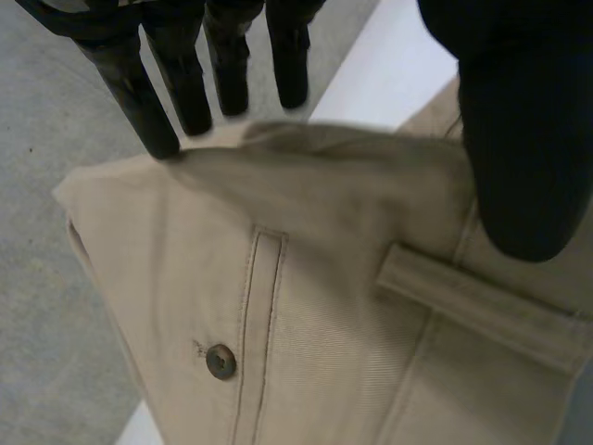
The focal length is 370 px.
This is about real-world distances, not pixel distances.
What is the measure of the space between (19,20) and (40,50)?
4.2cm

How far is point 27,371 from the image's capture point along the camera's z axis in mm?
509

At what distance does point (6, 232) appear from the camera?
1.625 ft

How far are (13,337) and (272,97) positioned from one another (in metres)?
0.539

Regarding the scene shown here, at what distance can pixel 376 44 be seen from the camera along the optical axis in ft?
1.835

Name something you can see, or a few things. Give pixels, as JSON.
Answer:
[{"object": "shorts", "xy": [307, 306]}, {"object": "button", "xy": [220, 362]}]

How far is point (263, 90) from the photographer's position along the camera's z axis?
0.637 m

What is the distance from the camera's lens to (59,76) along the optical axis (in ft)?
1.689

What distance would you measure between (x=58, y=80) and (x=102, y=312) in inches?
13.54

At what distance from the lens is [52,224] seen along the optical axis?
0.516m

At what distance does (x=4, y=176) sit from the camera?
493 millimetres

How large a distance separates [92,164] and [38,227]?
115mm

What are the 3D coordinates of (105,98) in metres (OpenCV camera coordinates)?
(-0.287, -0.189, 0.538)

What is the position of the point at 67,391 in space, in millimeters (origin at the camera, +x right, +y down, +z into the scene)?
(-338, 244, 529)

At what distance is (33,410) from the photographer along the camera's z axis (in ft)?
1.686
